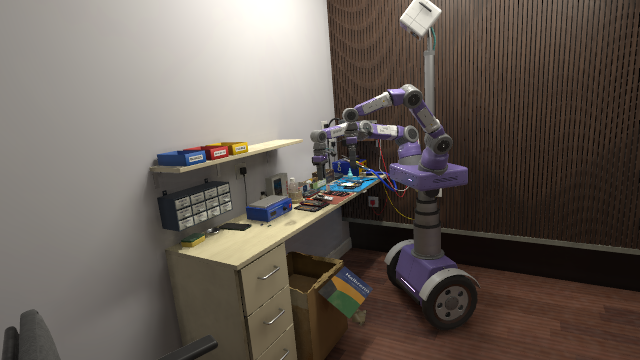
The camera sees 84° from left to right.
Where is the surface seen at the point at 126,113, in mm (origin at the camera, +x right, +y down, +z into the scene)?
(-779, -268, 1424)

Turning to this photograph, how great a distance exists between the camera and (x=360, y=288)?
6.310 feet

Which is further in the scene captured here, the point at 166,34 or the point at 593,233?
the point at 593,233

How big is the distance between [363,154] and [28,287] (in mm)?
2206

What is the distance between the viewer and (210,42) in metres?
1.774

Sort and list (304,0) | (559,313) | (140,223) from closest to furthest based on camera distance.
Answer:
(140,223)
(559,313)
(304,0)

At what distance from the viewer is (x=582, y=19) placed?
1.988 metres

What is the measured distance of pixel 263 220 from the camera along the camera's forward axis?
1846 millimetres

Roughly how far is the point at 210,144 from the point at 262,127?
43.5cm

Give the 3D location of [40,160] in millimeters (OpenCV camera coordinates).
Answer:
(-934, -65, 1182)

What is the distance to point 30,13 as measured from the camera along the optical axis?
1.142 meters

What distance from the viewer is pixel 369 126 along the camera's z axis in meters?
2.013

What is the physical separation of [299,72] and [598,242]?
2189mm

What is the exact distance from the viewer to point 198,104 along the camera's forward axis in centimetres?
172.7

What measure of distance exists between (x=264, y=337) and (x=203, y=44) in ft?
4.609

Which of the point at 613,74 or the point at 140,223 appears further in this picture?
the point at 613,74

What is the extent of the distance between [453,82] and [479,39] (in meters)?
0.297

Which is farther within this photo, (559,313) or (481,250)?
(481,250)

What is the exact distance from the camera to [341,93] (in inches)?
111.32

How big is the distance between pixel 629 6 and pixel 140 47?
96.25 inches

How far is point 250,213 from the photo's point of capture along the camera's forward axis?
1.883m

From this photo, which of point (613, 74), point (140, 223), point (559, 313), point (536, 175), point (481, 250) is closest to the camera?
point (140, 223)

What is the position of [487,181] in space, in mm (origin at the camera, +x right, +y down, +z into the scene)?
(1152, 10, 2434)
